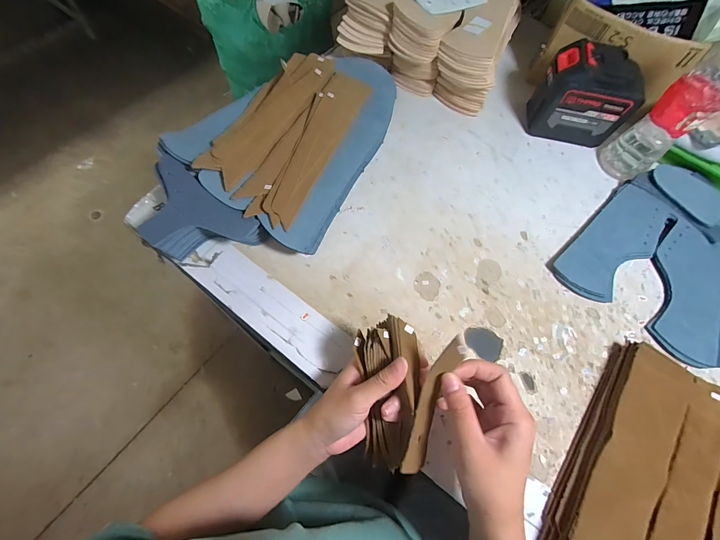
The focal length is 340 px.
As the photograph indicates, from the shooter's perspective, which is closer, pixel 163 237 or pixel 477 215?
pixel 163 237

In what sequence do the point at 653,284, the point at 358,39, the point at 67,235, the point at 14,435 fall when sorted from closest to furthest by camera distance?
1. the point at 653,284
2. the point at 358,39
3. the point at 14,435
4. the point at 67,235

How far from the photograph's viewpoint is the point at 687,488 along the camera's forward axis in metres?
0.304

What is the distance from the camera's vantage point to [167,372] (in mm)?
1155

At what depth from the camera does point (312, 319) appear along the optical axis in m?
0.375

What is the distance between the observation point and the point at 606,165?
0.495 m

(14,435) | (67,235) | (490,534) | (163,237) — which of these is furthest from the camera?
(67,235)

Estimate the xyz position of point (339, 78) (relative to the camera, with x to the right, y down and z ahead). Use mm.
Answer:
(-28, -262, 470)

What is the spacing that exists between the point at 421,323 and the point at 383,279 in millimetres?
66

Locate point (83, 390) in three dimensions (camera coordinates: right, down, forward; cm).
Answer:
(-90.7, 39.5, 112.9)

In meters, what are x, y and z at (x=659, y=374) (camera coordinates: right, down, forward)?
(0.302, 0.106, 0.346)

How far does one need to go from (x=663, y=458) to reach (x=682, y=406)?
0.190 ft

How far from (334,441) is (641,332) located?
0.369 meters

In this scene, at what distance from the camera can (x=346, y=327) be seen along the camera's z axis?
373 mm

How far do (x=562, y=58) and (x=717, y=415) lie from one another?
435 millimetres

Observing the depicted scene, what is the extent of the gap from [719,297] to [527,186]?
0.823ft

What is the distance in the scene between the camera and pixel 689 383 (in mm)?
347

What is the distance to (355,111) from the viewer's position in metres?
0.451

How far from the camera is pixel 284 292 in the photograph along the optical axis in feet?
1.270

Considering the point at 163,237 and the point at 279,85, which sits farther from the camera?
the point at 279,85

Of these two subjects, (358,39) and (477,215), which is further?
(358,39)

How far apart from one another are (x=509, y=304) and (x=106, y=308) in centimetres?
136.6

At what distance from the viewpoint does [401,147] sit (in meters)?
0.484
